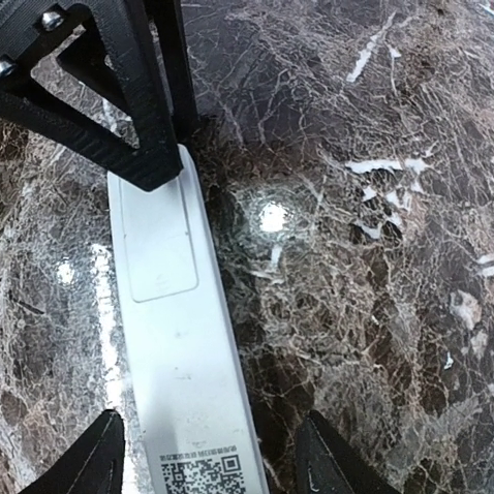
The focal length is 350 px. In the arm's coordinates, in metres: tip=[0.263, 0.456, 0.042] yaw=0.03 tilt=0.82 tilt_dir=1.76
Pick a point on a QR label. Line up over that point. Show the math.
QR label: at (216, 475)
Going straight down, the gripper lands at: (215, 425)
Gap right in the image ≈ 0.000 m
Gap up in the image ≈ -0.017 m
Image right, in the arm's axes = (cos(yaw), sin(yaw)) = (cos(0.03), sin(0.03)) = (1.000, 0.030)
Image up, in the arm's axes = (-sin(yaw), cos(yaw)) = (-0.030, 1.000)
Move = gap right × image right + gap up × image up = 0.000 × (1.000, 0.030) + (-0.017) × (-0.030, 1.000) = (0.001, -0.017) m
New position = tip + move = (0.263, 0.456) + (0.001, -0.017) = (0.264, 0.439) m
Distance to move = √(0.001² + (-0.017)²) = 0.017 m
Lined up before moving (within 0.02 m)? 0.017 < 0.02, so yes
